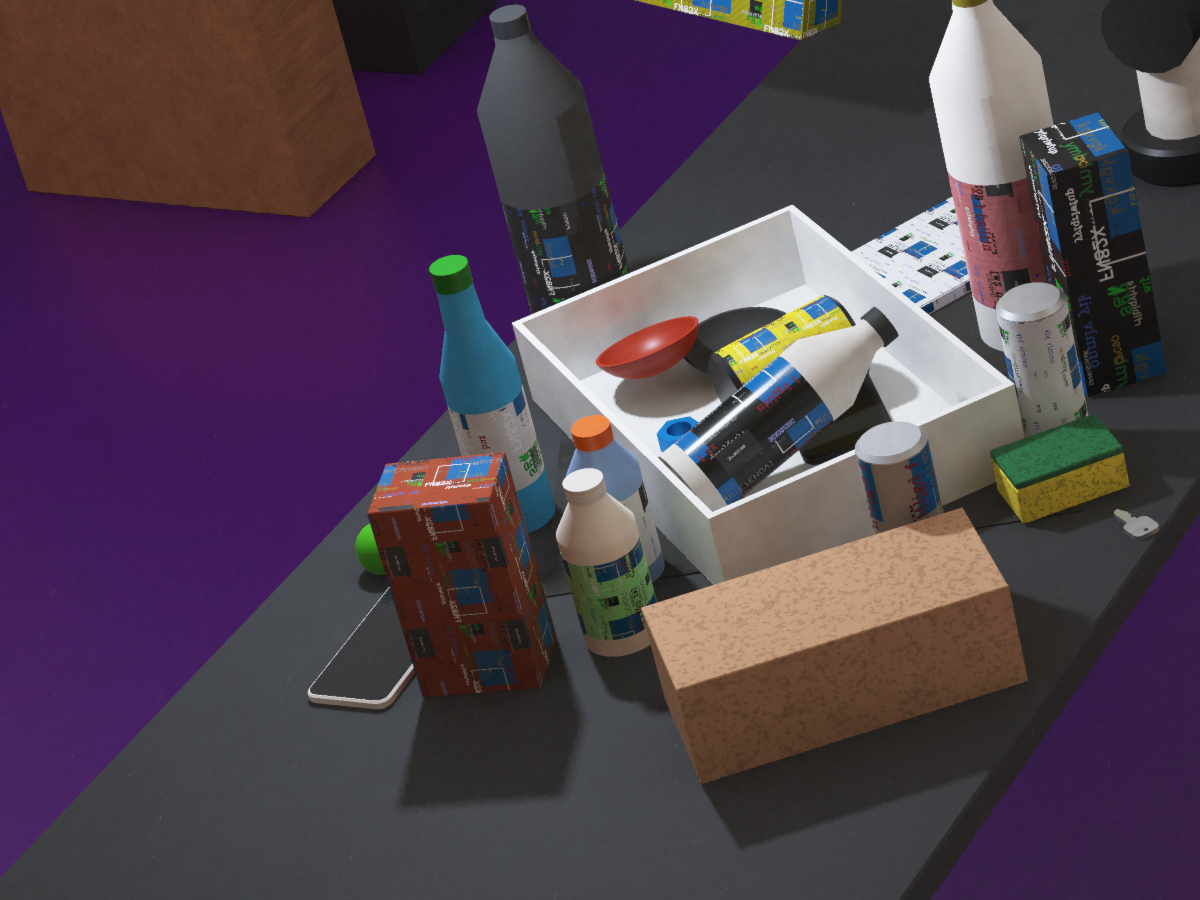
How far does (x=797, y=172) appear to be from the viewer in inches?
138.34

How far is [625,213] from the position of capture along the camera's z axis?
532.1cm

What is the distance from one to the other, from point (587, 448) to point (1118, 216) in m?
0.444

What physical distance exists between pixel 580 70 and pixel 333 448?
38.22 inches

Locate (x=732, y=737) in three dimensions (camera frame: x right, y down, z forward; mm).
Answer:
(92, 200, 2772)

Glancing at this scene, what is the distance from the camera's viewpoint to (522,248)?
3.259 meters

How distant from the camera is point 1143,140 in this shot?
335.0cm

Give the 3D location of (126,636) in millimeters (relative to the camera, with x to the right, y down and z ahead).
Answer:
(-560, 221, 4710)

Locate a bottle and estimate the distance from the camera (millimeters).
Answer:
[547,168], 3204 millimeters

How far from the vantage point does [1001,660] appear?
2.789 m

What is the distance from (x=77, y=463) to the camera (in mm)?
5083

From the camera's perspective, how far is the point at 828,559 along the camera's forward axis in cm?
283.6

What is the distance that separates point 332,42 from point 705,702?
2.889 metres

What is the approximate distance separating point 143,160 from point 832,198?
7.625 feet

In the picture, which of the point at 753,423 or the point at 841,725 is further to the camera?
the point at 753,423

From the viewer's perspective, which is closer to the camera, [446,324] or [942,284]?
[446,324]

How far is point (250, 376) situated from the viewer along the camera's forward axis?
16.973 feet
